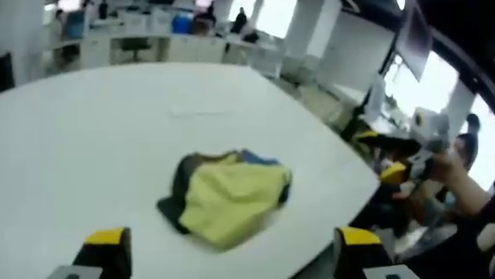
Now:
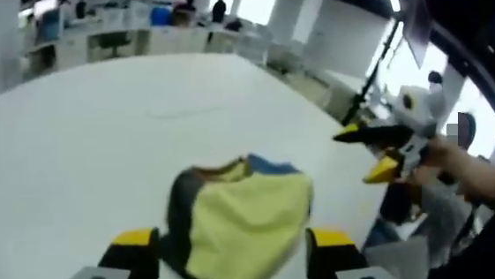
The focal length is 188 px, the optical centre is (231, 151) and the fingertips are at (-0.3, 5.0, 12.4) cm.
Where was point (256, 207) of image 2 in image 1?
[239, 184]
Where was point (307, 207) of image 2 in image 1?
[281, 190]
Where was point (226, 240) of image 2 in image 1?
[213, 204]
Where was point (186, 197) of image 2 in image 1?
[187, 170]
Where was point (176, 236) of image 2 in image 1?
[176, 197]
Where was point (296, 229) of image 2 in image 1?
[270, 204]
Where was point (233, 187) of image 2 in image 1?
[223, 168]
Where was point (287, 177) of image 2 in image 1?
[269, 167]
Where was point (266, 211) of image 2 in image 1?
[247, 188]
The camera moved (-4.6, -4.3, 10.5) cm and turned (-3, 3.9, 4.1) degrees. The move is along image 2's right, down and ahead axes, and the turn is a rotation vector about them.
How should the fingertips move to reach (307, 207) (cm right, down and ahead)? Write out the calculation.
Match in image 1: (281, 190)
Lens distortion: too large to triangulate
Depth by eye ≈ 29.6 cm
Right of the camera ≈ 13.2 cm
Down from the camera ≈ 9.8 cm
From the fingertips = (right, down, depth) - fingertips = (13.2, 9.8, 29.6) - (-0.3, 5.0, 12.4) = (13.5, 4.8, 17.2) cm
Between the fingers? no
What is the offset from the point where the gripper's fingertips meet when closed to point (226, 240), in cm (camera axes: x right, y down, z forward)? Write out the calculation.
Match in image 1: (213, 204)
Lens distortion: too large to triangulate
Depth by eye ≈ 25.4 cm
Right of the camera ≈ -0.7 cm
Down from the camera ≈ 13.1 cm
From the fingertips = (right, down, depth) - fingertips = (-0.7, 13.1, 25.4) - (-0.3, 5.0, 12.4) = (-0.4, 8.1, 13.0) cm
Between the fingers? no
